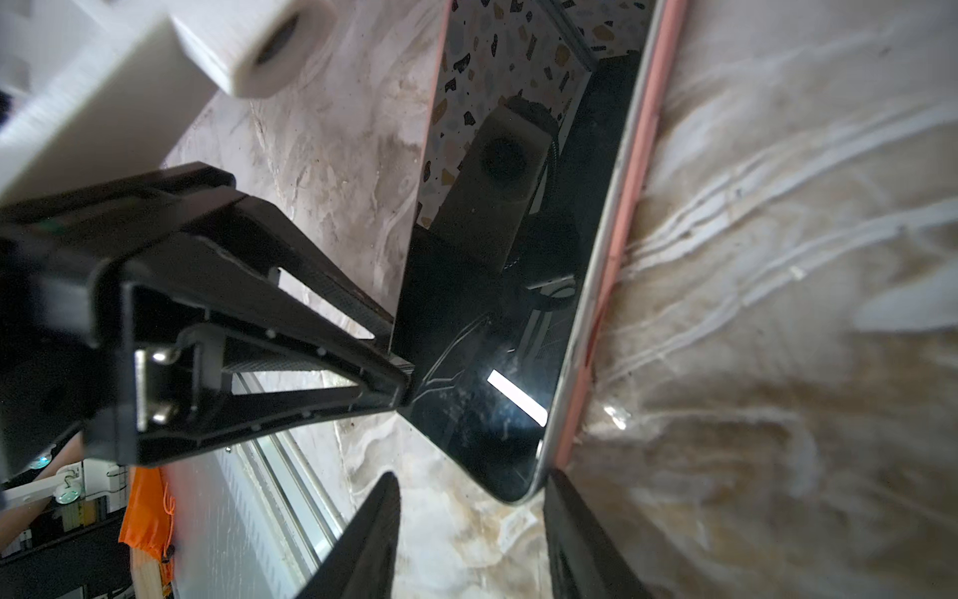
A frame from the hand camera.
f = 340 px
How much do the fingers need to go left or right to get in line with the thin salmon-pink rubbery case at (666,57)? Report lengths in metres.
0.046 right
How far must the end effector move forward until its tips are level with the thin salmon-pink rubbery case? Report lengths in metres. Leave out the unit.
0.031
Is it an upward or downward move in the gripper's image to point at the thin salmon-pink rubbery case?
up
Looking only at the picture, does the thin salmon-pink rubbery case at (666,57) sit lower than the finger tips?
no
